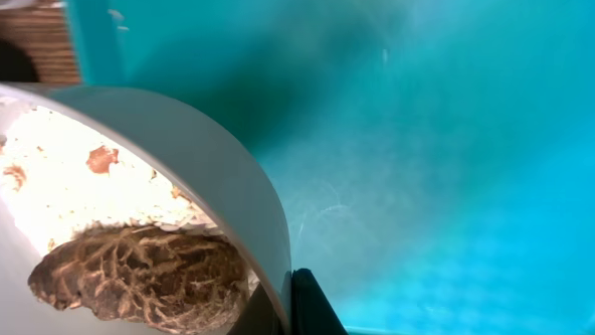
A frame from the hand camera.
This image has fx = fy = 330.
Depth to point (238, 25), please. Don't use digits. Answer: six inches
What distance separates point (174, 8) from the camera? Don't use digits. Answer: six inches
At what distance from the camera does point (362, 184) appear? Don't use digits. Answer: seven inches
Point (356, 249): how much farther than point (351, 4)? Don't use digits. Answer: two inches
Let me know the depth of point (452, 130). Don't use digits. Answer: seven inches
